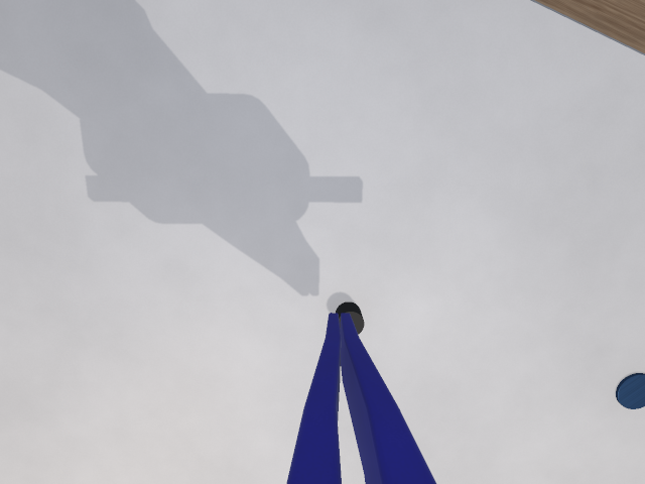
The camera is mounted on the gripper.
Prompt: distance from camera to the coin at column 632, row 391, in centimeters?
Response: Approximately 22.8 centimeters.

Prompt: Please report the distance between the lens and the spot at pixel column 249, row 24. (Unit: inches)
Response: The spot at pixel column 249, row 24 sits about 7.0 inches away.

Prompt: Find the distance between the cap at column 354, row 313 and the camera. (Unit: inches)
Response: About 7.8 inches.

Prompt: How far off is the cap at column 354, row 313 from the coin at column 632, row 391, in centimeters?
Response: About 19.5 centimeters apart.

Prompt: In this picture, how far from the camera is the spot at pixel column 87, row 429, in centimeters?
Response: It's roughly 22.7 centimeters from the lens.

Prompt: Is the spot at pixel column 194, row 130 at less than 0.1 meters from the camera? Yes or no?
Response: no

